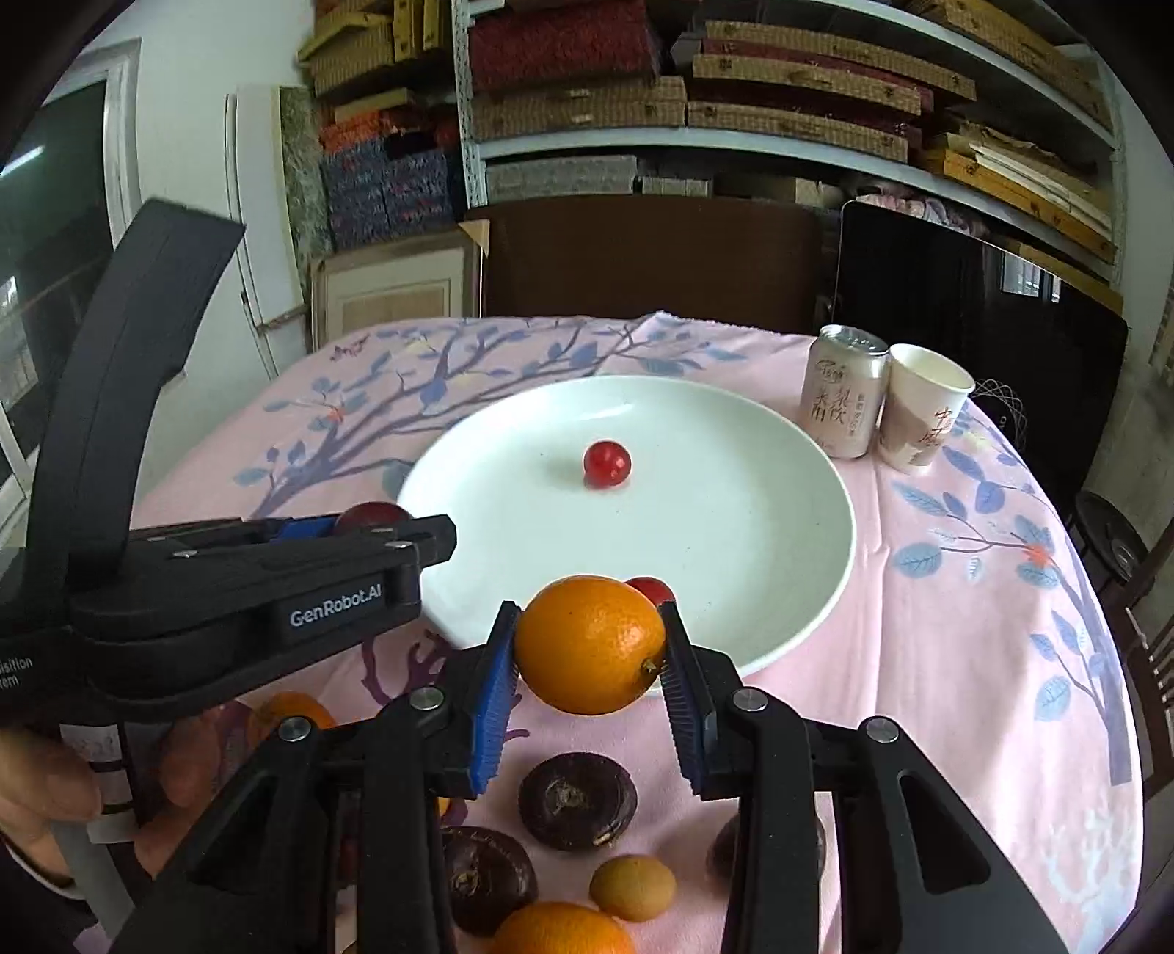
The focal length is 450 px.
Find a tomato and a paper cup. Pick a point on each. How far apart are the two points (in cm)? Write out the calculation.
Tomato: pixel (605, 461), depth ≈ 27.3 cm
Paper cup: pixel (927, 385), depth ≈ 23.5 cm
Gap in the image plane ≈ 22.4 cm
Depth gap = 27.3 - 23.5 = 3.8 cm
Distance = √(gap in the image plane² + depth gap²) = √(22.4² + 3.8²) = 22.7 cm
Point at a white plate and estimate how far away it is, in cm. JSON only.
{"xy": [731, 508], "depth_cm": 26.5}
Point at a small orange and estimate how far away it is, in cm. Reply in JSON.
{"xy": [588, 641], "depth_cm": 9.7}
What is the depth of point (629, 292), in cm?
101.3
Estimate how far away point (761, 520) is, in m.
0.254
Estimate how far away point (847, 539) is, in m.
0.202
